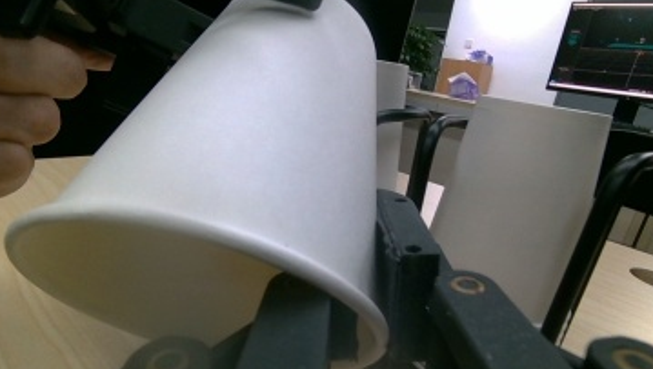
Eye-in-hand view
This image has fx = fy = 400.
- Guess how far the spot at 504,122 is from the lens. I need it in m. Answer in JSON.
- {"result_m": 0.159}
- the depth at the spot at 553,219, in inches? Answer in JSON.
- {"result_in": 6.1}
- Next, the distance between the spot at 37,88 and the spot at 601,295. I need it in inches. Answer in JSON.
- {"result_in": 15.6}
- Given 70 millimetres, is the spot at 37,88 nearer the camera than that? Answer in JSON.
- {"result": false}
